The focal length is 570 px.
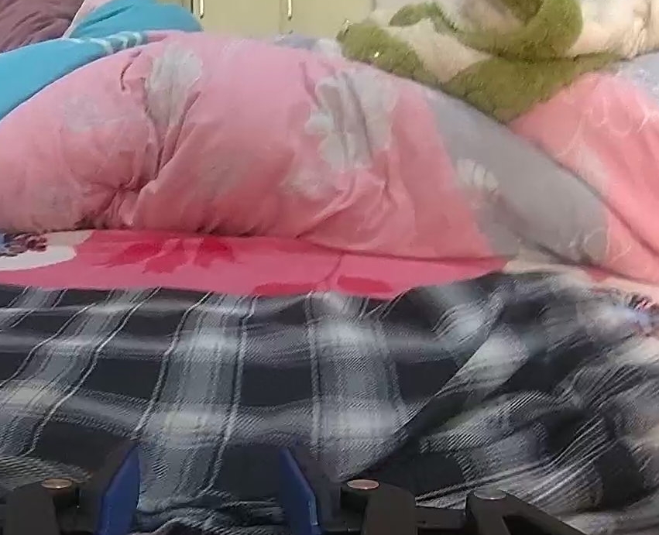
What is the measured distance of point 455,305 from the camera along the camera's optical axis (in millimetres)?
282

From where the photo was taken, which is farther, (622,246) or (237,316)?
(622,246)

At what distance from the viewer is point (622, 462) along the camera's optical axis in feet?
0.558

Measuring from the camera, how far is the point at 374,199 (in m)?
0.550

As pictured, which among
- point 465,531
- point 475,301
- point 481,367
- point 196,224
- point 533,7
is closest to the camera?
point 465,531

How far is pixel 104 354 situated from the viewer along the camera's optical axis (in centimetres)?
24.3

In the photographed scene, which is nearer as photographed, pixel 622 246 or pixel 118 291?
pixel 118 291

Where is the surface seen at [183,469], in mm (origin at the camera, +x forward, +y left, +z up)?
(172, 45, -64)

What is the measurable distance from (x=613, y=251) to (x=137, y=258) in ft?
1.518

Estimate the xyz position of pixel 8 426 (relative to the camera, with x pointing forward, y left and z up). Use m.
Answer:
(0.179, 0.114, -0.057)

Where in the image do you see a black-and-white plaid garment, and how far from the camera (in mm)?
[187,363], 240 mm

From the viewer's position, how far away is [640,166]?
0.502m

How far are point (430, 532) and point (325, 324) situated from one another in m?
0.188

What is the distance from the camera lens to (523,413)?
0.202m

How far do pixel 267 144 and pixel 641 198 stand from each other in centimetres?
37.0

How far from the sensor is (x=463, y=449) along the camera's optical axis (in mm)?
185

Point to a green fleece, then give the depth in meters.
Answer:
[510, 22], 0.502 meters

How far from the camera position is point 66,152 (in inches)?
21.14

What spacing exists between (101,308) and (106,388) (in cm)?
10.8
